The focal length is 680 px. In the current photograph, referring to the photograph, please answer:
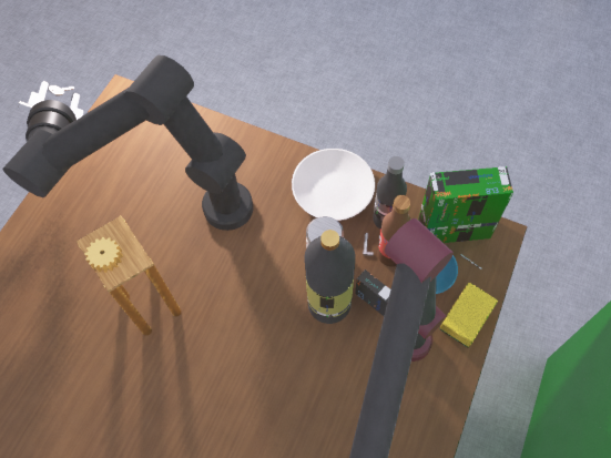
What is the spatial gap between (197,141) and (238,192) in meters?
0.203

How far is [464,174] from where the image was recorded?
126.3 centimetres

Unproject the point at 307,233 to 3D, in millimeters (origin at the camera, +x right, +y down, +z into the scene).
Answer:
(5, 9, 1326)

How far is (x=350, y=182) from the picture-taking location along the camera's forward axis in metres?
1.494

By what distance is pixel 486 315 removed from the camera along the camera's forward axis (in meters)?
1.313

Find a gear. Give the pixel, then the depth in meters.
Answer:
(103, 255), 1.131 meters

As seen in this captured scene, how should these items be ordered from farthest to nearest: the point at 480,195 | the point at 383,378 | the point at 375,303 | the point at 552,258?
the point at 552,258 → the point at 375,303 → the point at 480,195 → the point at 383,378

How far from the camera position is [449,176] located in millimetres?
1262

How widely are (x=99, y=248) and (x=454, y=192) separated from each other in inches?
24.66

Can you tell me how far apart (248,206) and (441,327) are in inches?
18.55

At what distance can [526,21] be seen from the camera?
8.768 feet

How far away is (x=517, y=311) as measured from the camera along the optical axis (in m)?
2.141

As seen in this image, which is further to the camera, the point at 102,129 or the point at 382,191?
the point at 382,191

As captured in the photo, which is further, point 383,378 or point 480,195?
point 480,195

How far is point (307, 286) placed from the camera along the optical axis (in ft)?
4.097

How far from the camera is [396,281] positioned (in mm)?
785

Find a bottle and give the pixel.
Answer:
[389, 190]

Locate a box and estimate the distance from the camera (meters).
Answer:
(466, 203), 1.267 meters

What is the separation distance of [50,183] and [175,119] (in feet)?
0.771

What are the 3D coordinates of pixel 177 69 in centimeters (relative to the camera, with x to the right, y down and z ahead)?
(-21.0, -26.6, 115.0)

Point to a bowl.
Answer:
(333, 183)
